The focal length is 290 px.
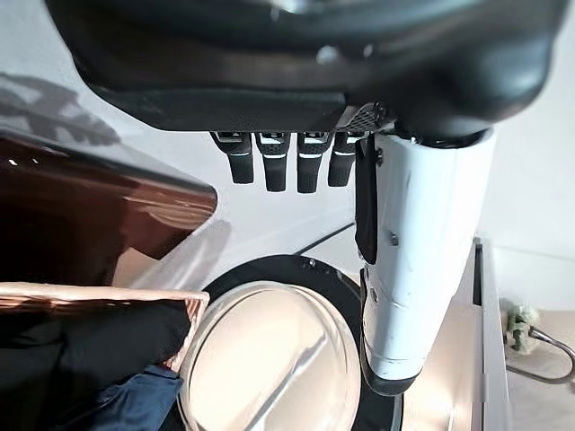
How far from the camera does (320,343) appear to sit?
45.2cm

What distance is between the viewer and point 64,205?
12.11 inches

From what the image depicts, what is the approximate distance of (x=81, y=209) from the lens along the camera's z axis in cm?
32.3

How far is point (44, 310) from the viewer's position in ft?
0.832

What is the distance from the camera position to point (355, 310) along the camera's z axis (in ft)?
1.603
